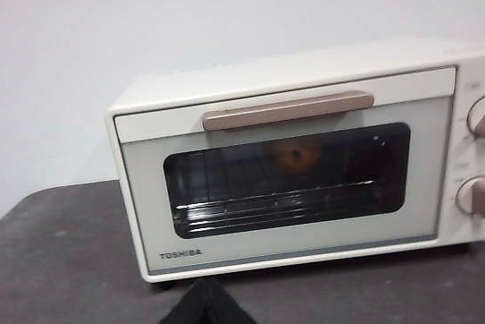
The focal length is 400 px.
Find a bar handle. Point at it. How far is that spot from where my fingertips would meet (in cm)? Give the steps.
Where the fingertips would meet: pixel (209, 308), depth ≈ 12.3 cm
Bar handle: pixel (288, 110), depth ≈ 32.3 cm
Ahead = object depth − fingertip depth = 32.3 − 12.3 = 20.0 cm
Right of the fingertips ≈ 6.4 cm
Down from the fingertips ≈ -10.9 cm
Distance = √(ahead² + right² + down²) = √(20.0² + 6.4² + (-10.9)²) = 23.7 cm
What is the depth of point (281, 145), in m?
0.360
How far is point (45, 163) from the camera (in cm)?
79.5
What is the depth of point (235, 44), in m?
0.695
